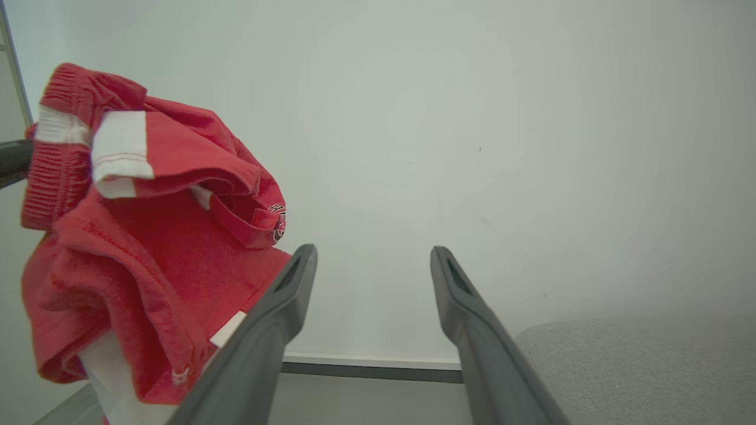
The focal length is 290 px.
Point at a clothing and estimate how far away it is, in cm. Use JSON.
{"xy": [136, 235], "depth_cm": 15.1}
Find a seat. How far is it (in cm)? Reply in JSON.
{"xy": [637, 366], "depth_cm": 32.0}
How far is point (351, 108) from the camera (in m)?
0.629
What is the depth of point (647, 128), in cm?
54.7
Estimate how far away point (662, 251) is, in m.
0.609
